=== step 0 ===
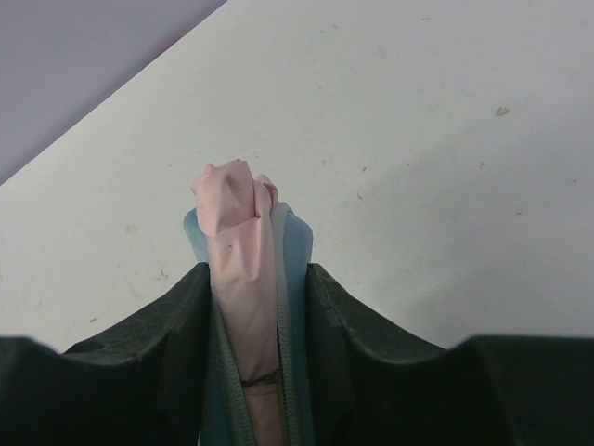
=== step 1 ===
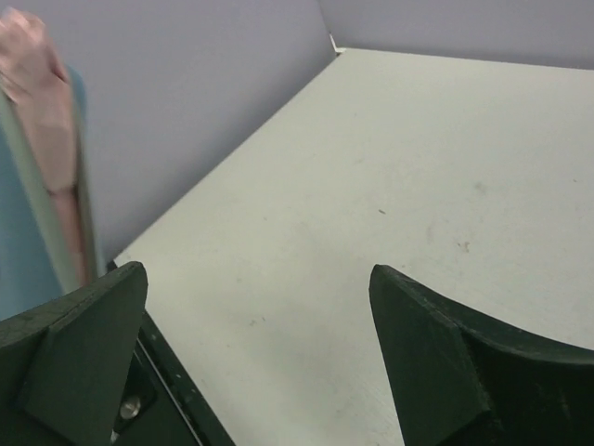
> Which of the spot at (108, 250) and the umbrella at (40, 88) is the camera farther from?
the spot at (108, 250)
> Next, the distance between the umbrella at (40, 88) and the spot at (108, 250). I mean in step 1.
~728 mm
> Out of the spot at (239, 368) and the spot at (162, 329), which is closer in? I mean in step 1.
the spot at (239, 368)
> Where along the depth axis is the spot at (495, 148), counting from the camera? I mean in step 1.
~579 mm
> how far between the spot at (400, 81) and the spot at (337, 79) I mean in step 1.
~151 mm
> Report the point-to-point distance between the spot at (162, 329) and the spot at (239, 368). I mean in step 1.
~164 mm
